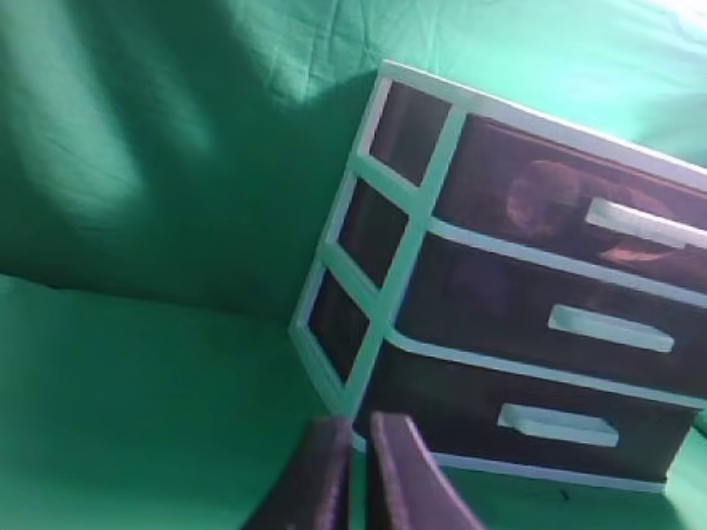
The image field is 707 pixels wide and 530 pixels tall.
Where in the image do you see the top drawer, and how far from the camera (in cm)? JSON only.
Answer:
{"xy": [542, 196], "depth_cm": 59.1}

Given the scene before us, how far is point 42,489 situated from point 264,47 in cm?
42.1

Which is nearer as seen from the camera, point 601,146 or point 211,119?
point 601,146

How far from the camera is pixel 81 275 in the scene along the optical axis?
729 millimetres

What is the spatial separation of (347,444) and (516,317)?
0.54m

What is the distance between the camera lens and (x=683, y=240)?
24.69 inches

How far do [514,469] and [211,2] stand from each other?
1.559 feet

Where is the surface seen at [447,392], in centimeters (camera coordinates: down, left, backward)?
(10.2, -7.5, -63.1)

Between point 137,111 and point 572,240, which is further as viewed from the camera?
point 137,111

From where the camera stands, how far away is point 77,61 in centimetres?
67.5

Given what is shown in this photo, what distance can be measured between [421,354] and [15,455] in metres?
0.29

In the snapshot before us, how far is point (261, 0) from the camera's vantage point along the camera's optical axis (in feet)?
2.28

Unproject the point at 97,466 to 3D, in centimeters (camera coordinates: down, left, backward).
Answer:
(12.5, 15.8, -49.0)

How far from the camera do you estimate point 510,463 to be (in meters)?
0.67

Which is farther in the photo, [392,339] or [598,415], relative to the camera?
[598,415]

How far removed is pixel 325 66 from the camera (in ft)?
2.41

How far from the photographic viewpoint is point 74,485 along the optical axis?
0.47 metres

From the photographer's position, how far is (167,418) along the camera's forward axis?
22.53 inches
